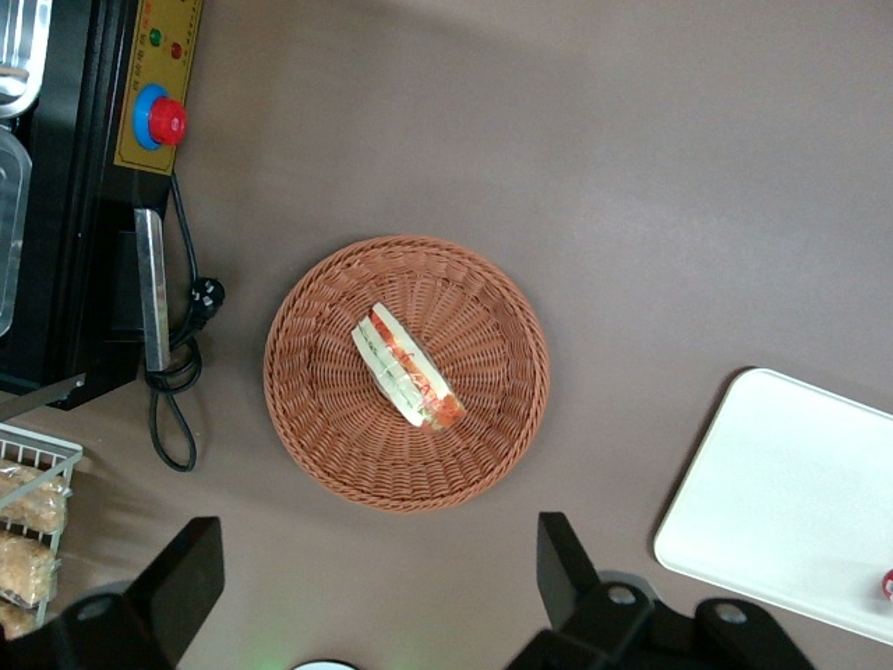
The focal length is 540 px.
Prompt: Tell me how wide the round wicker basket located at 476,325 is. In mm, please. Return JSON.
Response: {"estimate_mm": 292}

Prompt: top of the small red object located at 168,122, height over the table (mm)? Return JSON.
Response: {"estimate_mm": 81}

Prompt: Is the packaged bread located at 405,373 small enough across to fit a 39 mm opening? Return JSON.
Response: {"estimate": false}

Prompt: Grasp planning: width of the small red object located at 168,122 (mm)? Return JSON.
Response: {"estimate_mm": 32}

